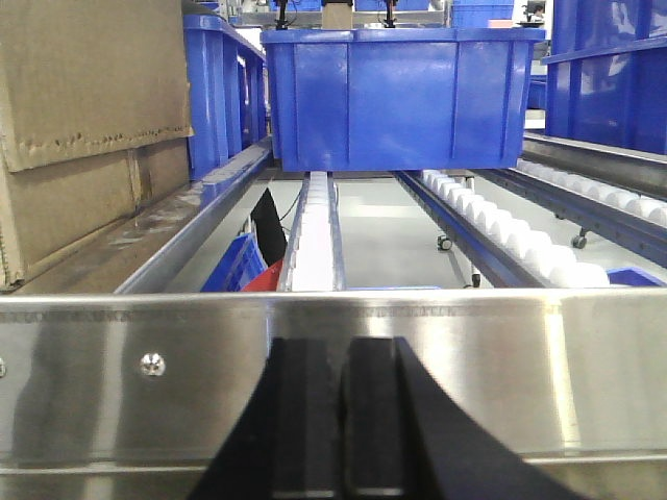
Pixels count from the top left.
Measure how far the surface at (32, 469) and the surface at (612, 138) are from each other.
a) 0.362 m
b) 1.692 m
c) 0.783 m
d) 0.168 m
c
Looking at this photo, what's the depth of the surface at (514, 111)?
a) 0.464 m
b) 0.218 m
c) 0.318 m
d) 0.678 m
d
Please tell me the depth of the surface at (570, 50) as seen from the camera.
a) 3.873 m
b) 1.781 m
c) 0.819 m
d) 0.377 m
c
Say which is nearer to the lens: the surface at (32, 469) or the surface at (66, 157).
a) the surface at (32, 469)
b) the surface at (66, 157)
a
